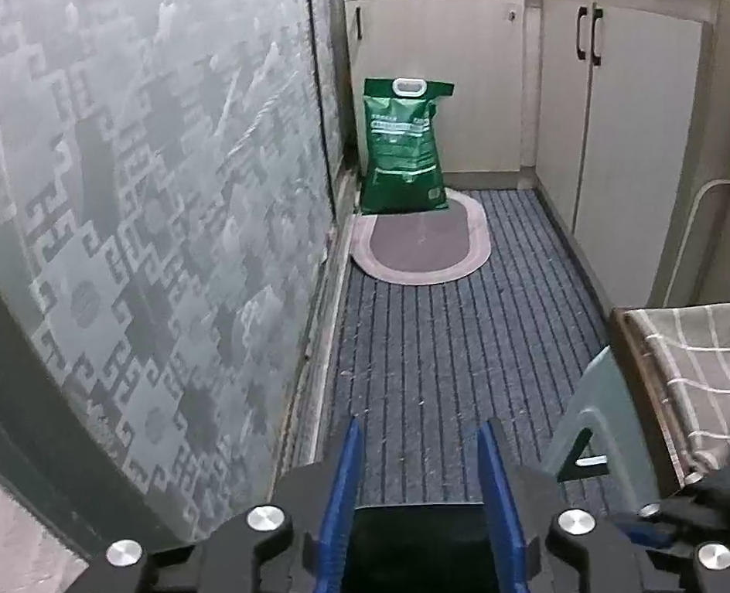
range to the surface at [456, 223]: 138.3 cm
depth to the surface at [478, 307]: 106.3 cm
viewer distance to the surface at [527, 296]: 107.2 cm
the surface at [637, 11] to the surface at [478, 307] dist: 72.3 cm
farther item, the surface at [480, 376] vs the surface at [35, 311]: The surface at [480, 376]
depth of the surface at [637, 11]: 62.3 cm
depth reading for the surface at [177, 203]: 38.7 cm
